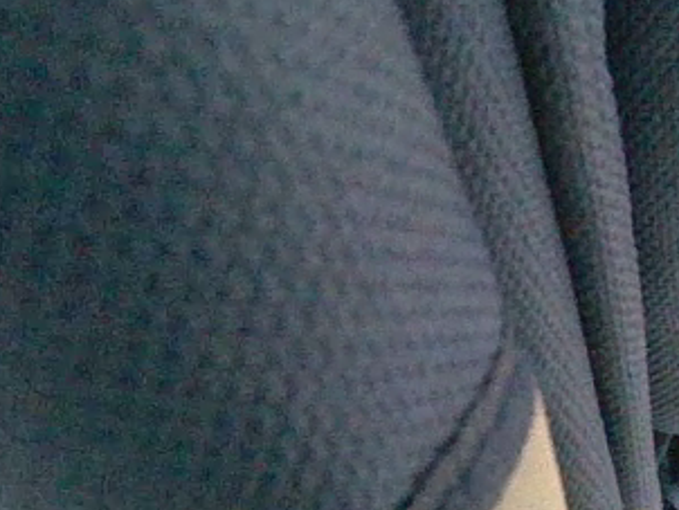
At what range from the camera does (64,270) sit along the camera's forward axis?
0.044m

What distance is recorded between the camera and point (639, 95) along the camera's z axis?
0.096 metres

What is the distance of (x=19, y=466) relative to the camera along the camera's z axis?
4.7 centimetres

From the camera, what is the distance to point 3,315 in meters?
0.044

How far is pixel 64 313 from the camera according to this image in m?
0.044
